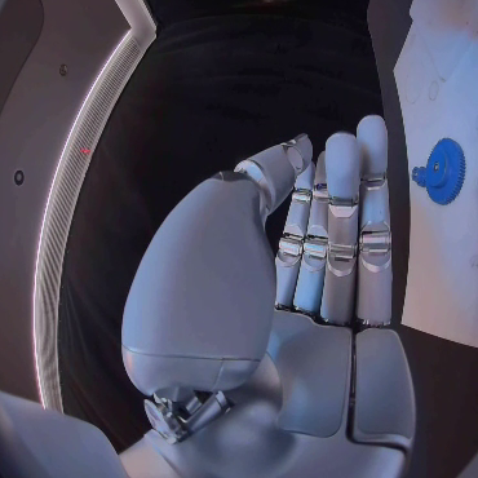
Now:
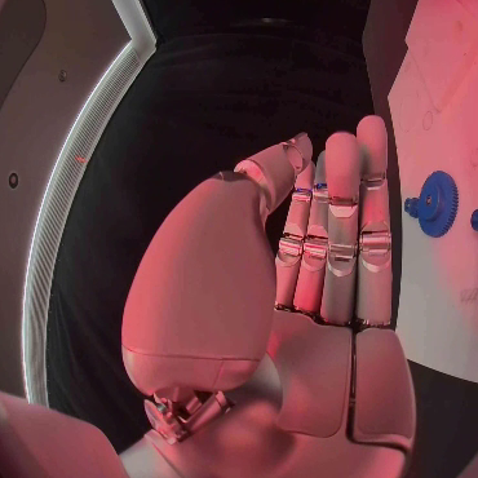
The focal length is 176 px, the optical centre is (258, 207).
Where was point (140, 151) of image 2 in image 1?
[144, 138]
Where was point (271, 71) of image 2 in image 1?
[274, 50]
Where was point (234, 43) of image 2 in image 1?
[235, 24]
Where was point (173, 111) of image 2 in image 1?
[176, 96]
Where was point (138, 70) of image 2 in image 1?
[140, 57]
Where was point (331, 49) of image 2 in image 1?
[334, 27]
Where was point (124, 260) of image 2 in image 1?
[132, 246]
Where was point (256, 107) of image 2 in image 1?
[260, 87]
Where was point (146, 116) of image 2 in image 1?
[149, 103]
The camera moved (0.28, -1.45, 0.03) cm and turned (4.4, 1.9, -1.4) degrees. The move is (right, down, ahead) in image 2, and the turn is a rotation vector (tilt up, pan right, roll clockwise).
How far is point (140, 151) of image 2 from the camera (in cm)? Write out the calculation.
In image 1: (144, 138)
Lens distortion: too large to triangulate
Depth ≈ 93.1 cm
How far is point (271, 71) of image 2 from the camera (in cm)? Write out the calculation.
In image 1: (274, 50)
Lens distortion: too large to triangulate
Depth ≈ 87.4 cm
